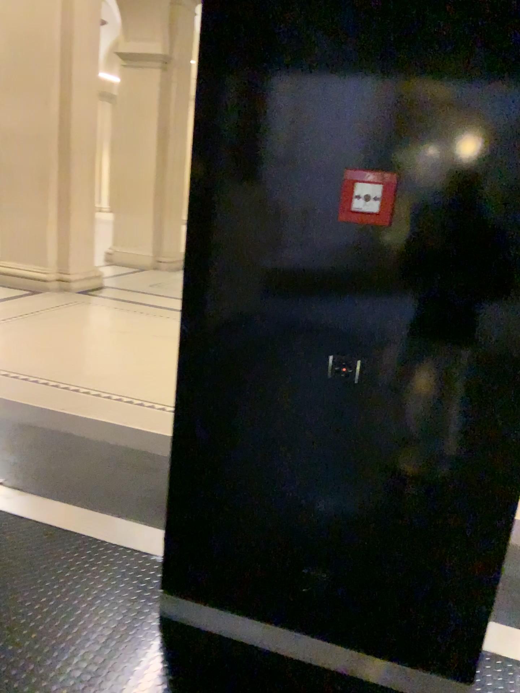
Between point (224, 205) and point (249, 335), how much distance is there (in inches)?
14.9

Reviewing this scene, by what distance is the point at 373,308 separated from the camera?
1554mm

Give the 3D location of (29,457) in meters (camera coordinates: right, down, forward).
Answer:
(-1.16, 0.60, 2.91)

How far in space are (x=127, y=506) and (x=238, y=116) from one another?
5.79ft

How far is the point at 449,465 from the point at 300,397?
0.45 meters

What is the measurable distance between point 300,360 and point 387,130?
0.65 m

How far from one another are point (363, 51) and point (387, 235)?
46 cm

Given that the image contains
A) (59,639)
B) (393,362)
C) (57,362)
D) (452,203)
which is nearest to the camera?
(452,203)

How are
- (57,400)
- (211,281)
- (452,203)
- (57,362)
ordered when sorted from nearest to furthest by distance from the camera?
1. (452,203)
2. (211,281)
3. (57,400)
4. (57,362)

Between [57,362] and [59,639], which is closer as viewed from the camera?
[59,639]

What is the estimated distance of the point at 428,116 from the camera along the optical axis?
1.41 meters

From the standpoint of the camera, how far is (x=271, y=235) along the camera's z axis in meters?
1.60

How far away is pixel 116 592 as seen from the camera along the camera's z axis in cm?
206

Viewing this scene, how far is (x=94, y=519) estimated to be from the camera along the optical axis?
95.6 inches

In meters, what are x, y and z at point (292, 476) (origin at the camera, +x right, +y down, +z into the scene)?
(0.10, 0.42, 1.74)

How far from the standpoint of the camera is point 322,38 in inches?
56.9

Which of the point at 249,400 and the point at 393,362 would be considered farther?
the point at 249,400

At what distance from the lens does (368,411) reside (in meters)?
1.63

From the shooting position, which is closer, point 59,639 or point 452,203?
point 452,203

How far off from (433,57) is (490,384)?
0.82 m

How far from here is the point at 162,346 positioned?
4855 millimetres

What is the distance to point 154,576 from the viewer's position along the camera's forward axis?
2.16 metres

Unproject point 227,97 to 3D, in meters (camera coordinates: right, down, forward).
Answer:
(-0.08, -0.65, 1.54)
